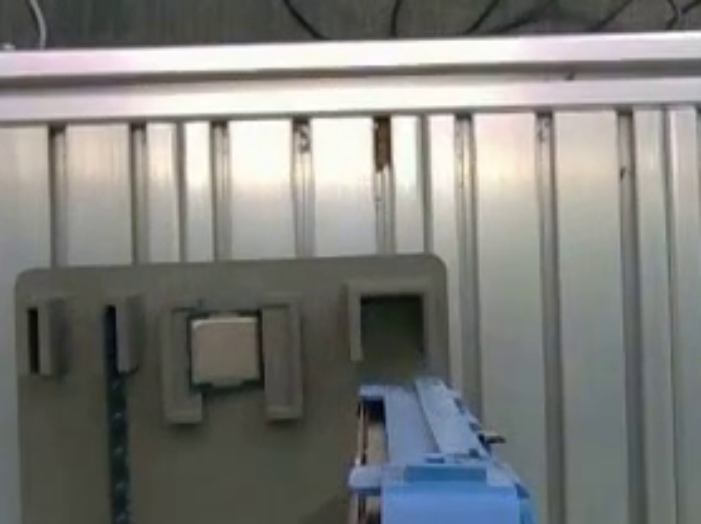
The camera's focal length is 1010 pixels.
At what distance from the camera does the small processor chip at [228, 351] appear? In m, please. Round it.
0.47 metres
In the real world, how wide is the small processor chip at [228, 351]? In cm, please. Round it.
3 centimetres
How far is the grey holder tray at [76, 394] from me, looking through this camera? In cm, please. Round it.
48 centimetres
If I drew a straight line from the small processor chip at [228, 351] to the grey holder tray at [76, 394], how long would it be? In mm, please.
77 millimetres
